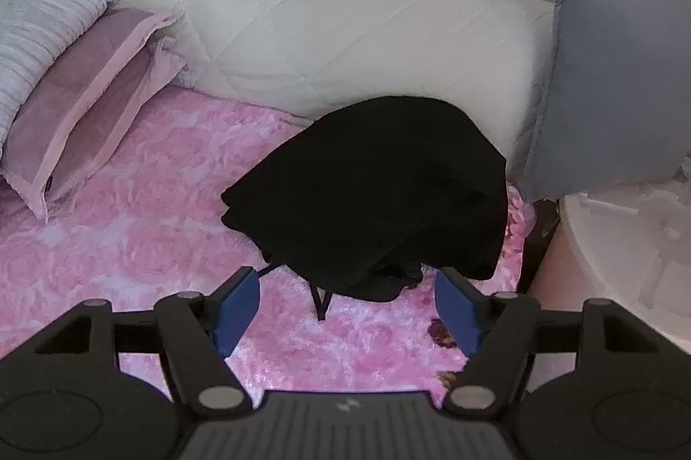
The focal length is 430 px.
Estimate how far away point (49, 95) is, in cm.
61.7
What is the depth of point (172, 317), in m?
0.09
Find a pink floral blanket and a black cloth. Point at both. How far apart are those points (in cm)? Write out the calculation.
Pink floral blanket: at (143, 234), depth ≈ 62.8 cm
Black cloth: at (392, 184), depth ≈ 60.3 cm
Difference in the image plane ≈ 39.7 cm
Depth difference = 62.8 − 60.3 = 2.5 cm
Straight-line distance = √(difference in the image plane² + depth difference²) = √(39.7² + 2.5²) = 39.8 cm
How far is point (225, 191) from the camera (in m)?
0.66
